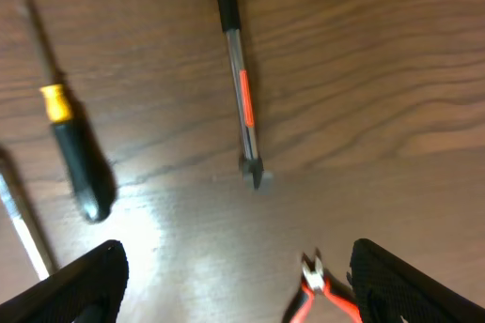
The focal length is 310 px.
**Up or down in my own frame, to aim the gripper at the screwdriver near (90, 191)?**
Down.

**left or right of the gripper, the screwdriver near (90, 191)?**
Left.

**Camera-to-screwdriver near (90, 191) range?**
About 210mm.

